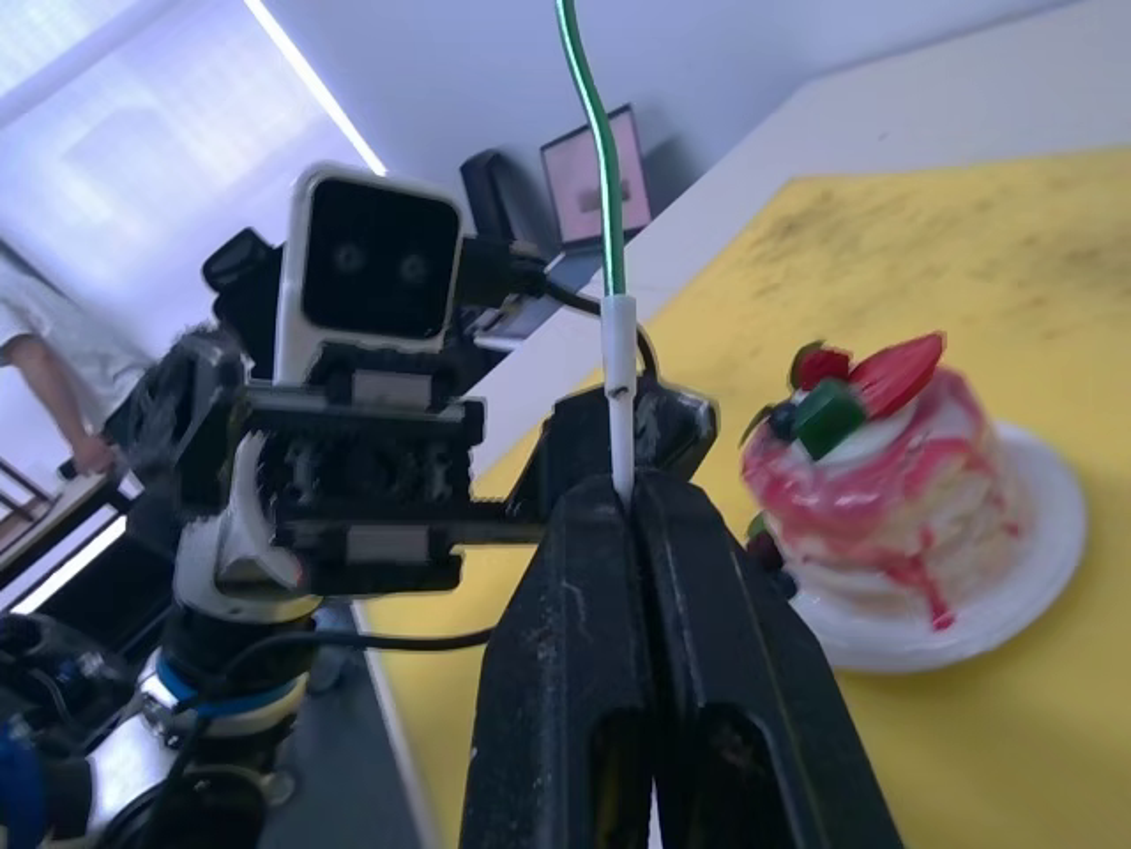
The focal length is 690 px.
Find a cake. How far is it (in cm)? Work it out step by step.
Location: (877, 473)
Endpoints: (806, 347), (956, 614)
Span in pixels = sqrt((956 - 806)**2 + (614 - 347)**2) = 306 px
Physical span ~ 10.4 cm
Depth = focal length * physical span / span in pixels = 690 * 10.4 / 306 = 23.5 cm
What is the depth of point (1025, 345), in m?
0.313
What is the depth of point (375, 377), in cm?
16.8
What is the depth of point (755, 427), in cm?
27.0
